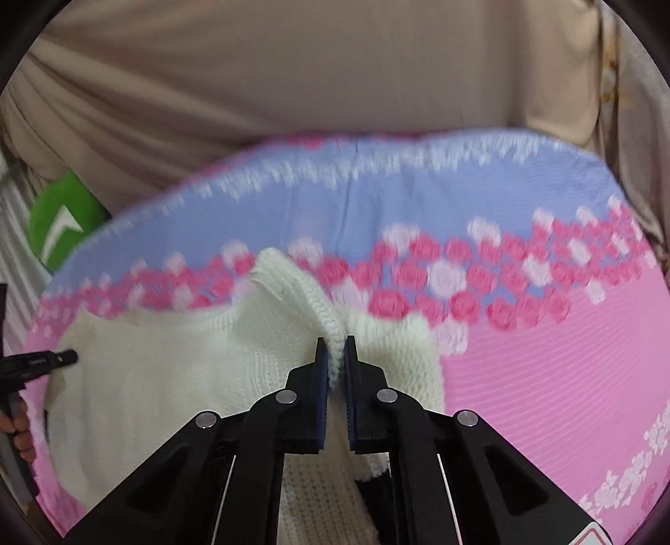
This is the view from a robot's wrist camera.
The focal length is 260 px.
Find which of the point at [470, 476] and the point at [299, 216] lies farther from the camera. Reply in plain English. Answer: It's the point at [299, 216].
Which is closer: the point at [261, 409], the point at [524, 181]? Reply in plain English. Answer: The nearer one is the point at [261, 409].
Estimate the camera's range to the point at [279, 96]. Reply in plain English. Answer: Approximately 329 millimeters.
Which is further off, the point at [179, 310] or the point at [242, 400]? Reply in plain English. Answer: The point at [179, 310] sits farther back.
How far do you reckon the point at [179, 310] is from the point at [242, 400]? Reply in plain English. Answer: ~163 millimeters
